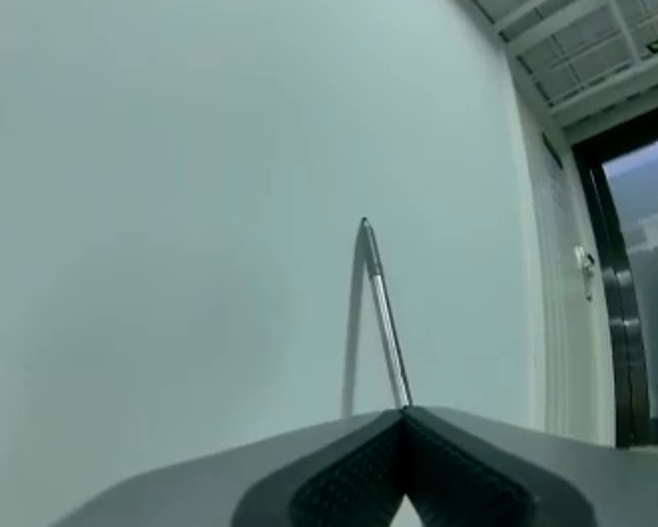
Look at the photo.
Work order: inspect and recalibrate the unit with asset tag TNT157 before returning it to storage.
Any idea how far the spot near 387,328 is from the point at 639,148 in feet? -> 9.3 feet
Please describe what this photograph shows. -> A gripper with dark textured pads points towards a plain pale surface with a slender pointed object at its tip, while a slatted or gridded ceiling and a dark-framed opening are visible to the right.
Estimate the camera's range to the spot near 387,328. [feet] -> 1.1 feet
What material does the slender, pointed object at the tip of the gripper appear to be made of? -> Shiny metal
Depth of the point at 639,148 from the viewer in feet? -> 4.9 feet
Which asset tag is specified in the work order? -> The work order specifies asset tag TNT157.
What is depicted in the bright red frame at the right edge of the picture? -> The frame is black, not red.
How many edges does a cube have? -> Twelve edges
